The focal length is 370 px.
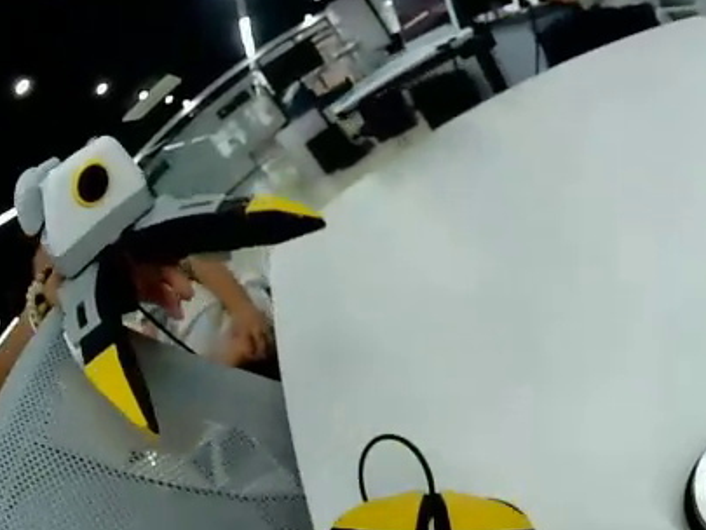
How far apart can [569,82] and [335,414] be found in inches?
20.19

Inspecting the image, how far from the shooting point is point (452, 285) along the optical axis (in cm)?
23.2

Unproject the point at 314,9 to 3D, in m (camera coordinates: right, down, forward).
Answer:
(-0.787, -3.778, 4.515)

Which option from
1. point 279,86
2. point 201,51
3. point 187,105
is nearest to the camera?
point 279,86

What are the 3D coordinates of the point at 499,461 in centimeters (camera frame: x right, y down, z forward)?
(5.8, 8.1, 12.8)

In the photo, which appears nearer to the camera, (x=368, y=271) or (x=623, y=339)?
(x=623, y=339)

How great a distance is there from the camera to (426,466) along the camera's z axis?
0.463 feet

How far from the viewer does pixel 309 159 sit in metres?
3.842

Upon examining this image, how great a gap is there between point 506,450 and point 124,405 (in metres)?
0.159

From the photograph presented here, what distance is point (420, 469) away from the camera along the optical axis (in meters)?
0.148

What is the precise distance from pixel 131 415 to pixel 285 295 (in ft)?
0.862

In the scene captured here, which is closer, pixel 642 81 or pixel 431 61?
pixel 642 81

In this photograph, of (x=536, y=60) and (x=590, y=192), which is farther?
(x=536, y=60)

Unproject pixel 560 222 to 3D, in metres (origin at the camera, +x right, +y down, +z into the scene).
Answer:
(0.134, -0.032, 0.214)

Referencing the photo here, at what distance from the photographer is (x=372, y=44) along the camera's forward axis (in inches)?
180.96

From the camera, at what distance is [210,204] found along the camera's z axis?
218mm

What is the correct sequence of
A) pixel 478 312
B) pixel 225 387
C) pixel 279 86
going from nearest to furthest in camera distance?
pixel 478 312 < pixel 225 387 < pixel 279 86

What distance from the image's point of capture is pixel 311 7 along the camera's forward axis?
4458mm

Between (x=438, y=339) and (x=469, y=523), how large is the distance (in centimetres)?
13.7

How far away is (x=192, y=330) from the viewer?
702 mm

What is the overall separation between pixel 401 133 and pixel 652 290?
3.611 m

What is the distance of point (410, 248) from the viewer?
29.8 centimetres

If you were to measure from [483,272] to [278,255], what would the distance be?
1.069 feet
